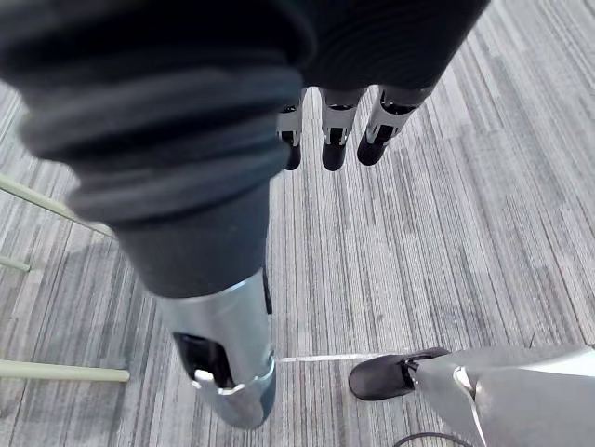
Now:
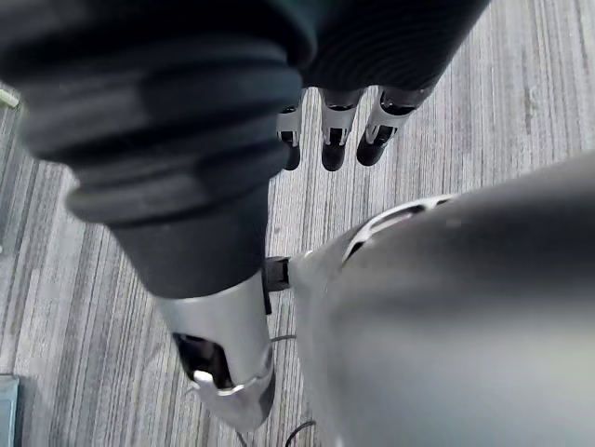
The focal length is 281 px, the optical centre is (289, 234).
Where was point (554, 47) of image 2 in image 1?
out of view
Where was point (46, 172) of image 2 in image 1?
hidden
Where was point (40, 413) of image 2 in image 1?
out of view
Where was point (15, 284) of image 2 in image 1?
[142, 408]
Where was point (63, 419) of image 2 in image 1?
out of view
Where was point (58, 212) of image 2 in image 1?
hidden
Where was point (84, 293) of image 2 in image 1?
[205, 410]
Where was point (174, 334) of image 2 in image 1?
on the gripper
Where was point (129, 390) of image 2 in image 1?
out of view
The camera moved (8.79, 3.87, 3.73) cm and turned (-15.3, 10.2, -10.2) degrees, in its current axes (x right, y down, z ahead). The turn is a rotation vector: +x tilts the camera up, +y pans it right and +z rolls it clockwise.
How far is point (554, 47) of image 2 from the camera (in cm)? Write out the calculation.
Same point in image 1: out of view, so can't triangulate
Depth by eye: about 62.1 cm
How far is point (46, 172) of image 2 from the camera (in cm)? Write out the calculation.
Same point in image 1: hidden, so can't triangulate
Depth by eye: about 62.0 cm
